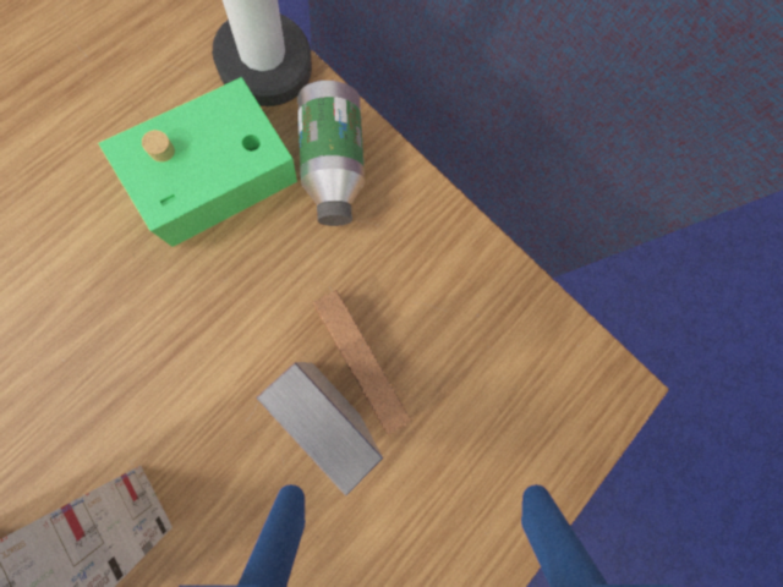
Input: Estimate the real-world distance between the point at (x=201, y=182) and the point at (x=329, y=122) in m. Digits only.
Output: 0.115
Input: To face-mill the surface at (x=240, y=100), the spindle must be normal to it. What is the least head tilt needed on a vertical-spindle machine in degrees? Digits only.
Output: 0
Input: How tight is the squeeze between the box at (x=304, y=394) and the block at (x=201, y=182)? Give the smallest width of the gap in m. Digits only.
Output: 0.151
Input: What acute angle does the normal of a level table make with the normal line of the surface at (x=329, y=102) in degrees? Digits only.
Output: 1
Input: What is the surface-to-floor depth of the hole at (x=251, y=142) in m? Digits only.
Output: 0.021
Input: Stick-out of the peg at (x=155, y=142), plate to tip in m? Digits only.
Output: 0.014
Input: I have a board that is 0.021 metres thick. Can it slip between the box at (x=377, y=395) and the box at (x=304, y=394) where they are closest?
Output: no
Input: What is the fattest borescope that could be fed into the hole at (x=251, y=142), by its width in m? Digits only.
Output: 0.015
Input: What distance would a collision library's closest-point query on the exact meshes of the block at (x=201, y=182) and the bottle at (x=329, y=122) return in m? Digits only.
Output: 0.005
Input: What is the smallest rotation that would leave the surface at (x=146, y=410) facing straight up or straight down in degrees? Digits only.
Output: 0
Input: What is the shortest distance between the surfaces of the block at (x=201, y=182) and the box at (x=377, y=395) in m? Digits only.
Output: 0.110
